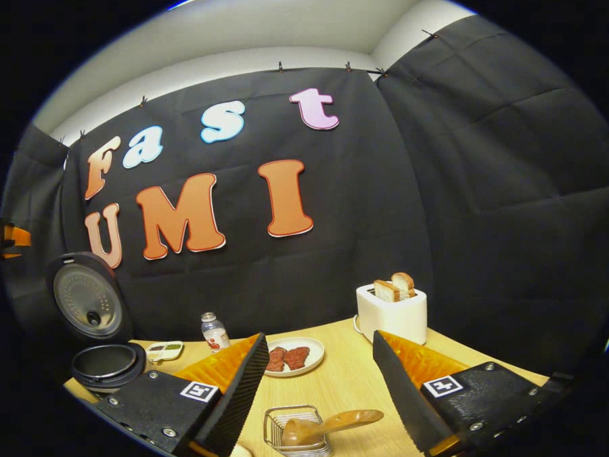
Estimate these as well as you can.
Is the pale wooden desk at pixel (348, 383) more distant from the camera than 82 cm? no
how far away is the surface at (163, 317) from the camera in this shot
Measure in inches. Roughly 27 in.
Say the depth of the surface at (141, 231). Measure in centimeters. I'd estimate 68 cm.
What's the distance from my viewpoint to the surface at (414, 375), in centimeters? The surface at (414, 375) sits about 7 cm away.
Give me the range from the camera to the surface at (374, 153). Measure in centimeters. It's about 81 cm away.
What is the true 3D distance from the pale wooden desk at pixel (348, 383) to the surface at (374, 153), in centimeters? Roughly 88 cm.
